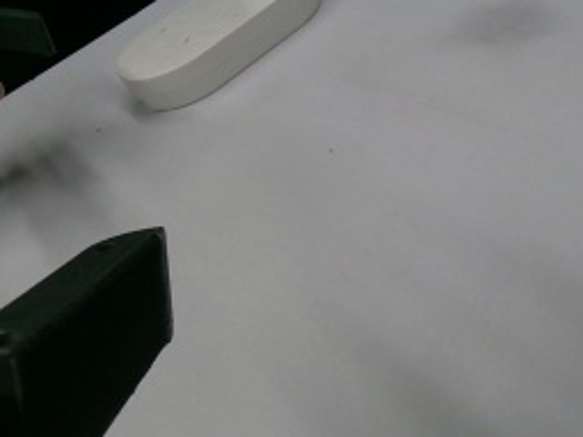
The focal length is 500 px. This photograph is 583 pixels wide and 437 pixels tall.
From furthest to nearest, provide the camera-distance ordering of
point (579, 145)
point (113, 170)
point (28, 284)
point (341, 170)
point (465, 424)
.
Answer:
point (113, 170)
point (28, 284)
point (341, 170)
point (579, 145)
point (465, 424)

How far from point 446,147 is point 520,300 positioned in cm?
9.5

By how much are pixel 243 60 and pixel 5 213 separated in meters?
0.202

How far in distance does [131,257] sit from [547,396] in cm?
14.0

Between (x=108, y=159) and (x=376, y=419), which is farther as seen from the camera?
(x=108, y=159)

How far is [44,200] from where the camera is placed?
1.220 ft

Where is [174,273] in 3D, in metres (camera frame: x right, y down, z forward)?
(-0.059, 0.028, 0.267)

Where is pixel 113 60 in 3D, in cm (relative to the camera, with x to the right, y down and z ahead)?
(-16.9, -15.2, 49.8)

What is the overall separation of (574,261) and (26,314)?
180mm

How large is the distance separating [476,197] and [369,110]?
0.327 ft

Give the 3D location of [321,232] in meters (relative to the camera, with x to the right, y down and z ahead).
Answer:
(0.015, 0.007, 0.244)

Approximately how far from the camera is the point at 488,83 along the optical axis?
0.265 m

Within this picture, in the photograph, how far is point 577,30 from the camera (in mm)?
263

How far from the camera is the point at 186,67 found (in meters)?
0.362

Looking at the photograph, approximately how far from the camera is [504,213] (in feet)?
0.676

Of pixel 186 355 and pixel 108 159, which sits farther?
pixel 108 159

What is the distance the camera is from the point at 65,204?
0.356 m

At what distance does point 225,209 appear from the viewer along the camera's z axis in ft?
0.936

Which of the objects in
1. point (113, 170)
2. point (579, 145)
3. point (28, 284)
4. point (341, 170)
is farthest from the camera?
point (113, 170)

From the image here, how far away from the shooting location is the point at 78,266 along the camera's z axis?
0.083 meters

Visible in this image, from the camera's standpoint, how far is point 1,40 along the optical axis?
330 millimetres

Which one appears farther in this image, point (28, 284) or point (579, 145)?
point (28, 284)

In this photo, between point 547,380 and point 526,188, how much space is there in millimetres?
87
